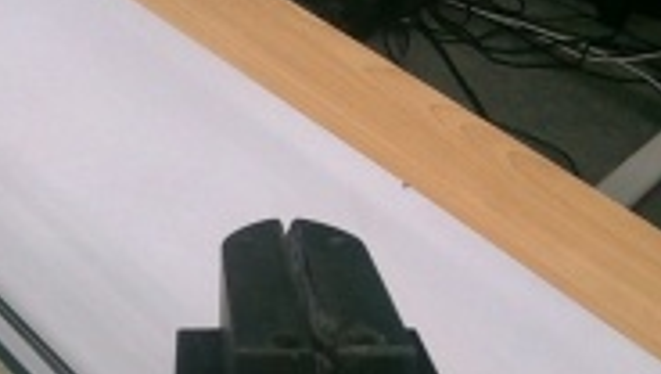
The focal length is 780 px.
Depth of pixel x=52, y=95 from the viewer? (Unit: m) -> 0.335 m
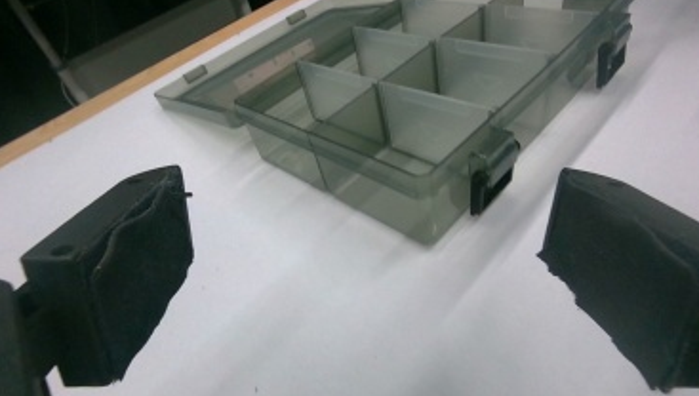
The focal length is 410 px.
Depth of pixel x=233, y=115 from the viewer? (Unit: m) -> 0.243 m
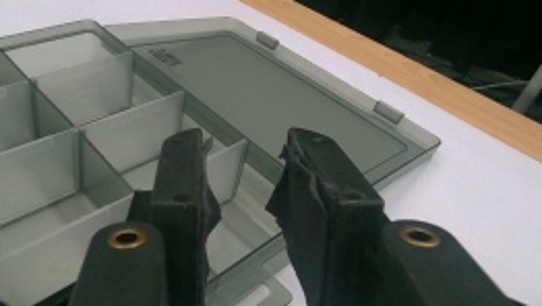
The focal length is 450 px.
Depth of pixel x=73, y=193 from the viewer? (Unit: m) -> 0.216 m
